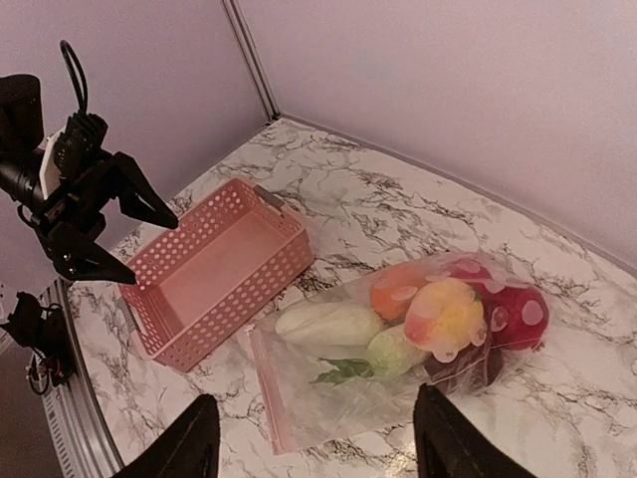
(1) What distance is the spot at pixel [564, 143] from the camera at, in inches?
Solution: 14.6 inches.
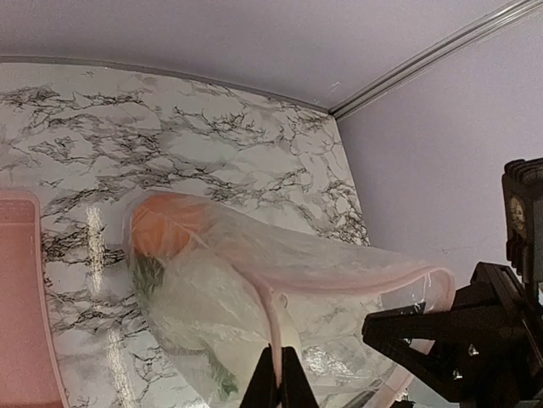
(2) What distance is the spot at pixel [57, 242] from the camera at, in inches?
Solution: 11.4 inches.
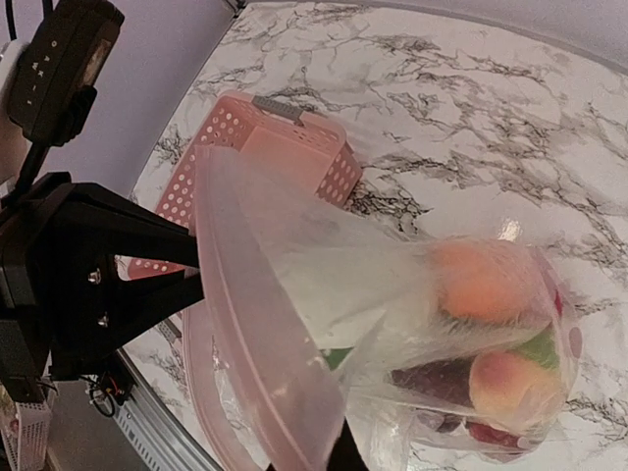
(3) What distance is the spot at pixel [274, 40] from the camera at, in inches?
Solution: 20.5 inches.
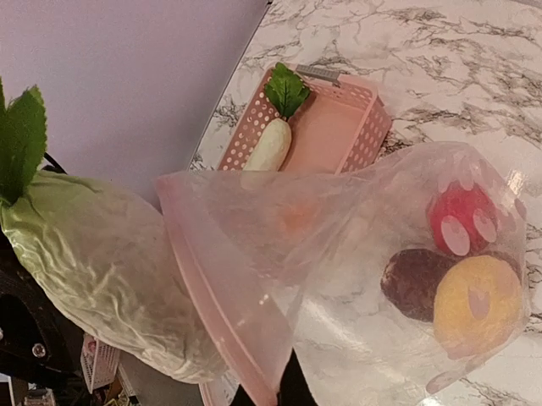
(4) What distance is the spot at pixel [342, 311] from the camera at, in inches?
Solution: 11.5 inches.
